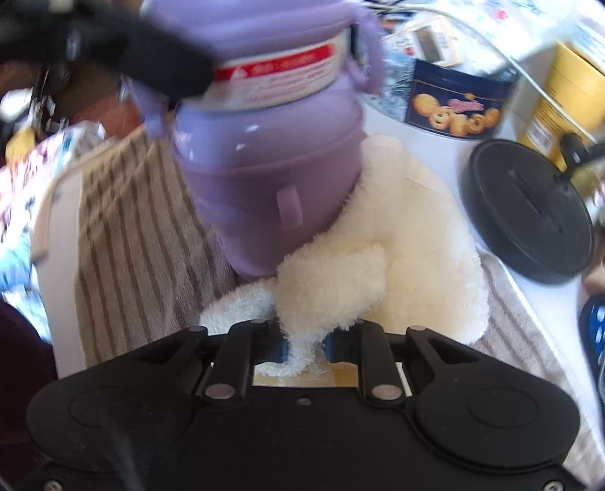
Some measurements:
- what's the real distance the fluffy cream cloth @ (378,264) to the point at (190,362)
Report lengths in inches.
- 3 inches
